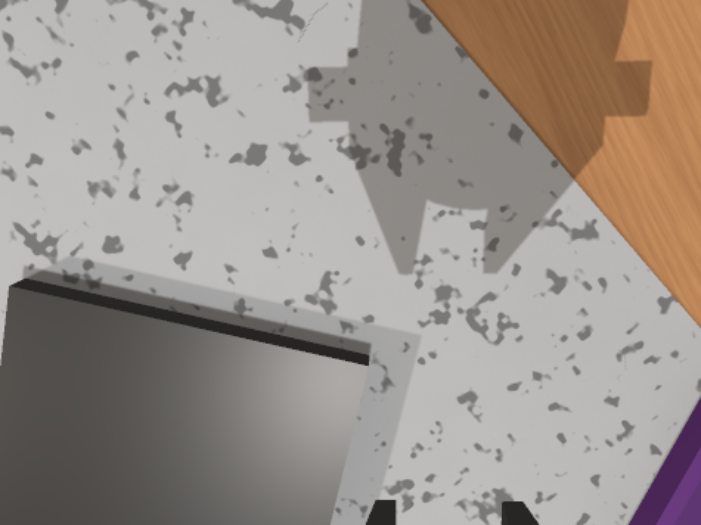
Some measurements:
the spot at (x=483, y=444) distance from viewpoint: 220 mm
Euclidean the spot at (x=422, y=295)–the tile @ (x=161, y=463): 97 mm
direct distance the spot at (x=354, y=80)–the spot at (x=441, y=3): 32 mm
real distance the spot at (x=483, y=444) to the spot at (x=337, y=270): 74 mm
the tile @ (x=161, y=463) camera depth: 216 mm
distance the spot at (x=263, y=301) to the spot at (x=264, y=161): 43 mm
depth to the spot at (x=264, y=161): 203 mm
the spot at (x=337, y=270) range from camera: 210 mm
